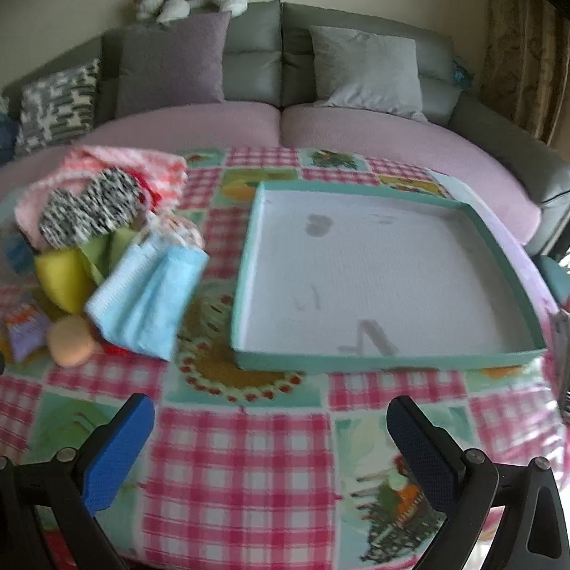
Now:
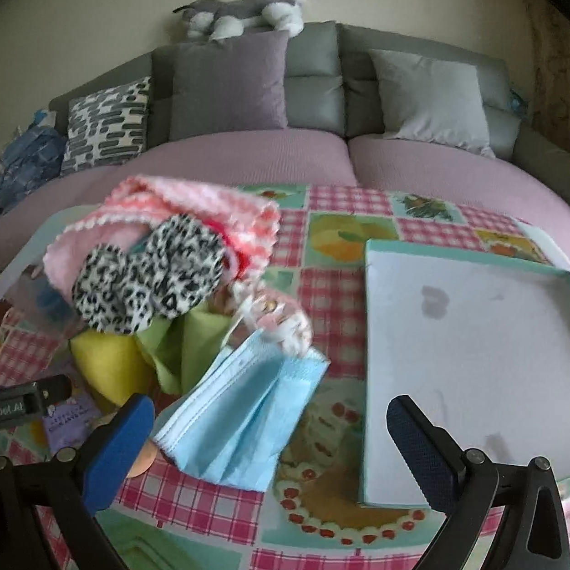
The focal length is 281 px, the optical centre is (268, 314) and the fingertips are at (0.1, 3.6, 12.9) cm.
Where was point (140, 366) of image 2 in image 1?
[83, 278]
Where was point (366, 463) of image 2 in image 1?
[233, 321]
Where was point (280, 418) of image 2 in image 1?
[171, 292]
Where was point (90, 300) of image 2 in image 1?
[50, 226]
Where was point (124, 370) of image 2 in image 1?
[72, 282]
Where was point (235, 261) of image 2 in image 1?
[149, 198]
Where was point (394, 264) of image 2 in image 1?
[284, 198]
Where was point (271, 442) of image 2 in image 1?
[166, 311]
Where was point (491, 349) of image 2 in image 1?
[371, 257]
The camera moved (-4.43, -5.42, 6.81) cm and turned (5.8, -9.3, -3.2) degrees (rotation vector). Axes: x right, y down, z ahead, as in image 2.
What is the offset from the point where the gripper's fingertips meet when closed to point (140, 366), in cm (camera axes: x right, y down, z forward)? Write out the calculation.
Match in image 1: (83, 278)
Lens distortion: too large to triangulate
Depth ≈ 17.2 cm
Right of the camera ≈ -8.5 cm
Down from the camera ≈ 3.5 cm
From the fingertips = (right, down, depth) - fingertips = (-8.5, 3.5, 17.2) - (0.1, 3.6, 12.9) = (-8.6, -0.1, 4.3) cm
Between the fingers? no
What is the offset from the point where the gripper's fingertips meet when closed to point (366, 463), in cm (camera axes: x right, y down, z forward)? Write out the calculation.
Match in image 1: (233, 321)
Lens distortion: too large to triangulate
Depth ≈ 12.6 cm
Right of the camera ≈ 5.2 cm
Down from the camera ≈ 7.8 cm
From the fingertips = (right, down, depth) - fingertips = (5.2, 7.8, 12.6) - (0.1, 3.6, 12.9) = (5.1, 4.2, -0.3) cm
Between the fingers? no
